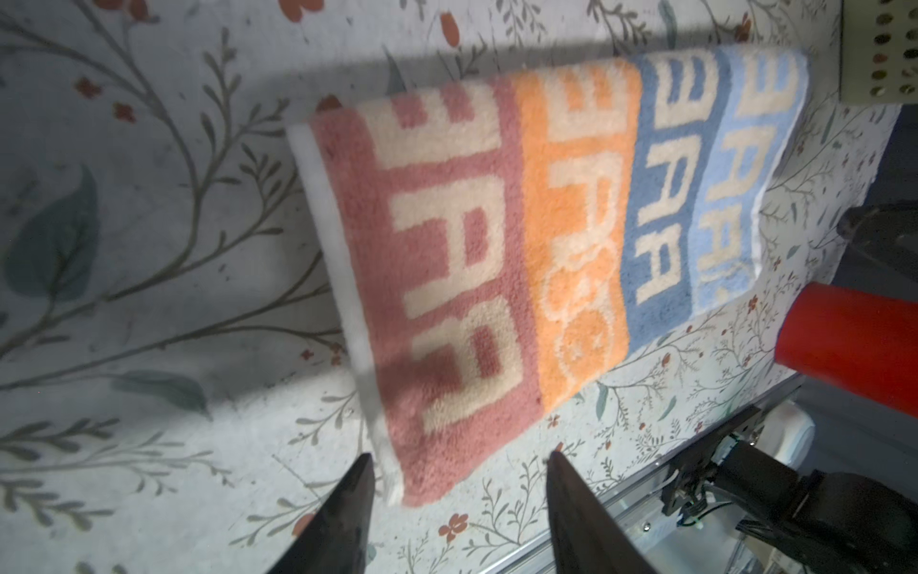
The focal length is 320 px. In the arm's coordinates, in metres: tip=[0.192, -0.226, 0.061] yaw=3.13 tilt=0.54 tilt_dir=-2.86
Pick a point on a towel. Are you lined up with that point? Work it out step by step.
Towel: pixel (537, 210)
Spot straight below the gripper: (429, 433)
Gap right in the picture: about 0.049 m
Gap up in the picture: about 0.067 m
Picture right, in the arm's axes = (cos(yaw), sin(yaw)) = (cos(3.13), sin(3.13)) = (-1.000, 0.012)
Picture up, in the arm's axes = (-sin(yaw), cos(yaw)) = (-0.012, -1.000)
Move = gap right * picture right + gap up * picture up = 0.049 * (-1.000, 0.012) + 0.067 * (-0.012, -1.000) = (-0.050, -0.066) m
Goal = tip + move = (0.192, -0.226) + (-0.050, -0.066) = (0.142, -0.292) m
Distance to move = sqrt((-0.050)^2 + (-0.066)^2) = 0.083 m
Lined up (within 0.02 m)? 0.083 >= 0.02, so no
